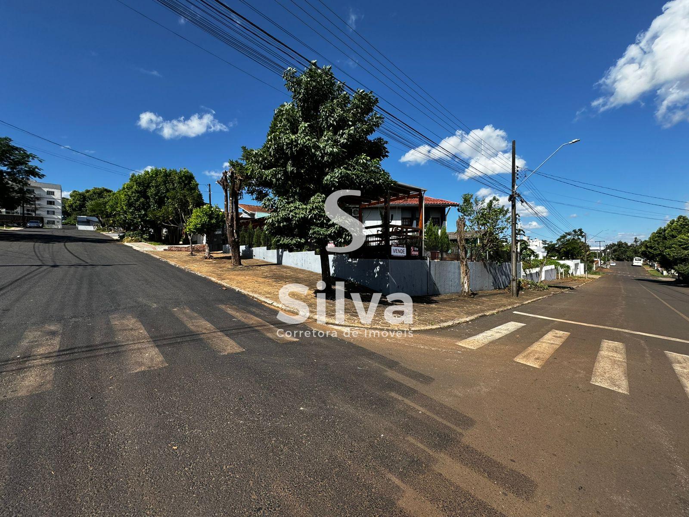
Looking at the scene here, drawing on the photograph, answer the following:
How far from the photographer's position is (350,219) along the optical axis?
1044 cm

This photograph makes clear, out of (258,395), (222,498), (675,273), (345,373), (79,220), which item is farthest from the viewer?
(79,220)

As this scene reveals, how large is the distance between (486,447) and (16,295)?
37.3 ft

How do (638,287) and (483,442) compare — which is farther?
(638,287)

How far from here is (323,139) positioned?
9.18m

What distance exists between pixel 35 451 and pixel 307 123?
919cm

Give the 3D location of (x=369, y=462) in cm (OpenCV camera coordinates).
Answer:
(23, 188, 280)

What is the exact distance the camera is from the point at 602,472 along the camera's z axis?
2.84 meters

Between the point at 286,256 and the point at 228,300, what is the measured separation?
34.1 ft

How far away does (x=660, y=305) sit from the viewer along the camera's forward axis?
51.9 feet

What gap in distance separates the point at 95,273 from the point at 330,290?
31.3 feet

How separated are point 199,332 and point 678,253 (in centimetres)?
4138

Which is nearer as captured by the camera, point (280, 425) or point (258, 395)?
point (280, 425)

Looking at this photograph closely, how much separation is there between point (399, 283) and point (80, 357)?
1132 cm

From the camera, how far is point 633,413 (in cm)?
399

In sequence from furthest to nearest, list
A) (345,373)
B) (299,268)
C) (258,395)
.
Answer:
(299,268), (345,373), (258,395)

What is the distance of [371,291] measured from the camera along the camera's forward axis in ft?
44.1

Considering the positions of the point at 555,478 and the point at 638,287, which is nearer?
the point at 555,478

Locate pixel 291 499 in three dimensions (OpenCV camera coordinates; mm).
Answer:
(-406, 1841, 2316)

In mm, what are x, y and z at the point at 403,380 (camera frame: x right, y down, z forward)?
(906, 1881, 4672)

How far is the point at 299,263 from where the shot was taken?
1875cm

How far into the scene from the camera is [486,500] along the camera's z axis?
8.00 ft

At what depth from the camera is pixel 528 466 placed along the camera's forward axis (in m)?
2.88
